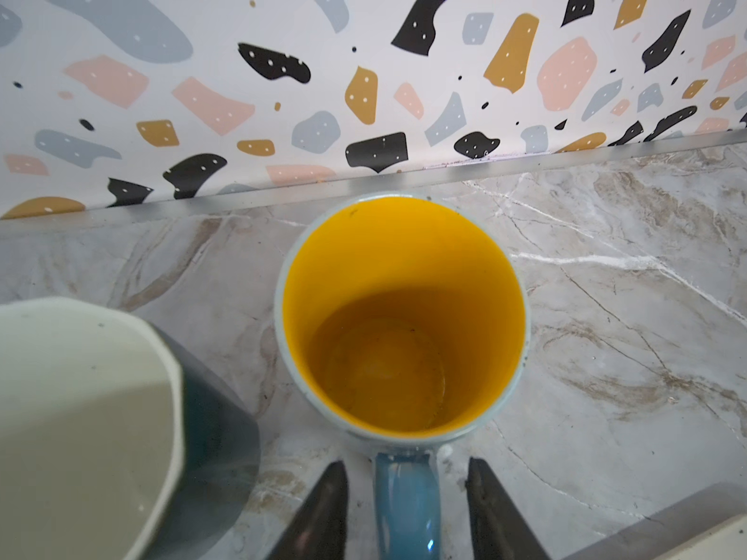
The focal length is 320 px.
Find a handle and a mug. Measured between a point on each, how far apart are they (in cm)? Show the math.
Handle: at (408, 501), depth ≈ 9.1 cm
Mug: at (100, 378), depth ≈ 11.4 cm
Offset across the image ≈ 11.3 cm
Depth offset = 11.4 − 9.1 = 2.3 cm
Straight-line distance = √(offset across the image² + depth offset²) = √(11.3² + 2.3²) = 11.5 cm
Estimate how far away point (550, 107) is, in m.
0.30
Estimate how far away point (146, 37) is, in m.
0.18
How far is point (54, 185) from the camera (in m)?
0.23
